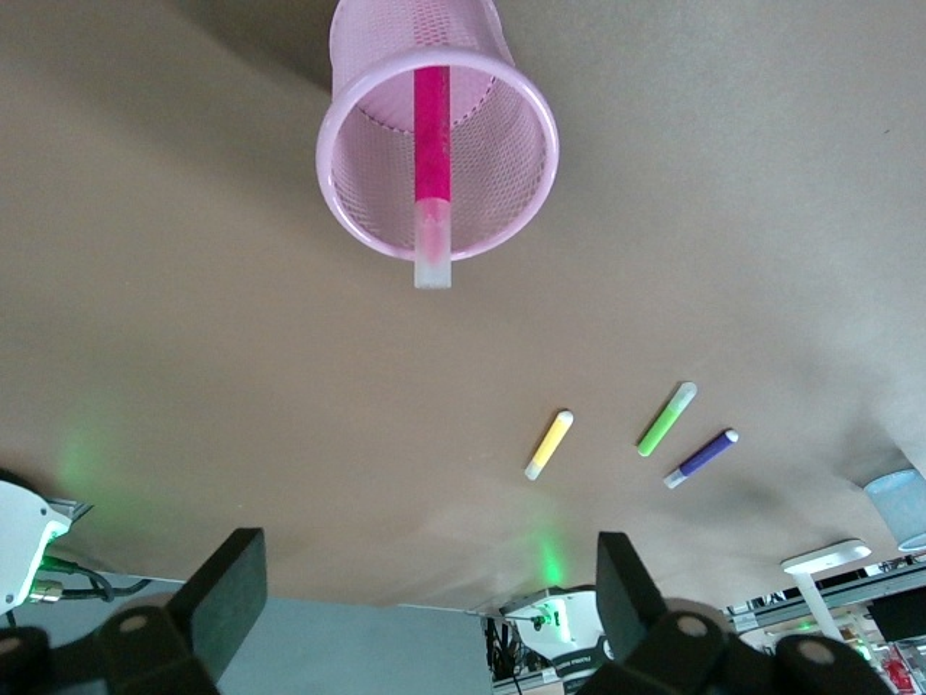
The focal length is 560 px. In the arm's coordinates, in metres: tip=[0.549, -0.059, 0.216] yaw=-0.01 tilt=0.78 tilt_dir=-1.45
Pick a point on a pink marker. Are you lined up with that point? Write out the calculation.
Pink marker: at (431, 80)
Spot straight below the gripper: (389, 161)
Gap right in the picture ≈ 0.021 m
Gap up in the picture ≈ 0.067 m
Picture right, in the arm's axes = (cos(yaw), sin(yaw)) = (cos(-0.01), sin(-0.01)) = (1.000, -0.010)
Picture up, in the arm's axes = (-sin(yaw), cos(yaw)) = (0.010, 1.000)
Move = gap right × picture right + gap up × picture up = 0.021 × (1.000, -0.010) + 0.067 × (0.010, 1.000) = (0.022, 0.067) m
Target = tip + move = (0.549, -0.059) + (0.022, 0.067) = (0.571, 0.008) m
Distance to move = √(0.022² + 0.067²) = 0.071 m
Lined up (within 0.02 m)? 0.071 ≥ 0.02, so no
